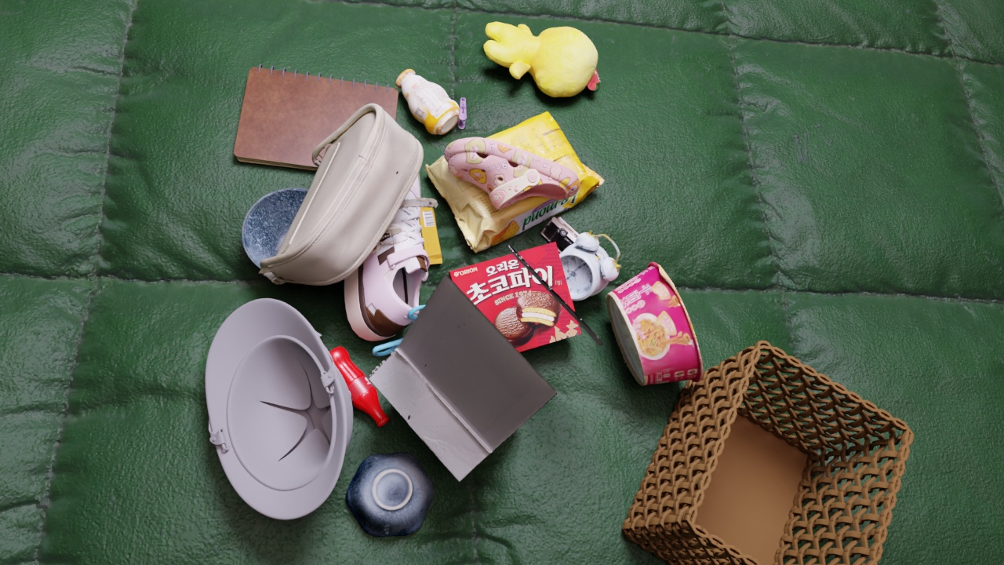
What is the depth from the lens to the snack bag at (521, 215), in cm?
110.2
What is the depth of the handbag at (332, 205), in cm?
93.2
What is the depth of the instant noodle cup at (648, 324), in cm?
100.4
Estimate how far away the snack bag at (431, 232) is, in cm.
106.5
